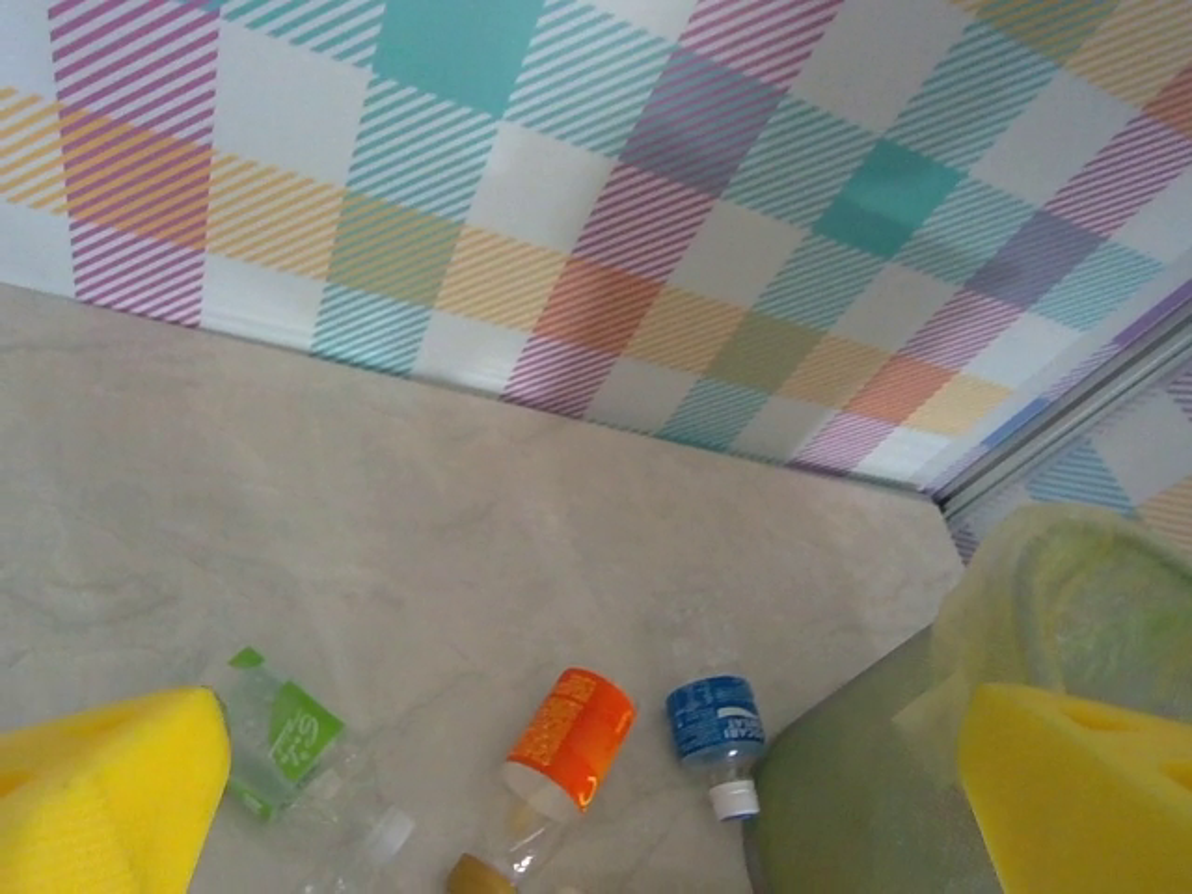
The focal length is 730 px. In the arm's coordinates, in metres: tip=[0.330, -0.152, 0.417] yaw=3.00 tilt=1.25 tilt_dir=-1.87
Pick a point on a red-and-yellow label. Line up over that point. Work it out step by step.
Red-and-yellow label: at (578, 731)
Going straight down, the gripper lands: below the image
Error right in the image ≈ 0.149 m
Error up in the image ≈ 0.148 m
Image right, in the arm's axes = (cos(yaw), sin(yaw)) = (cos(3.00), sin(3.00)) = (-0.990, 0.141)
Image up, in the arm's axes = (-sin(yaw), cos(yaw)) = (-0.141, -0.990)
Move = error right × image right + error up × image up = 0.149 × (-0.990, 0.141) + 0.148 × (-0.141, -0.990) = (-0.168, -0.126) m
Target = tip + move = (0.330, -0.152) + (-0.168, -0.126) = (0.162, -0.278) m
Distance to move = √((-0.168)² + (-0.126)²) = 0.210 m
Lined up before moving (within 0.02 m)? 0.210 ≥ 0.02, so no
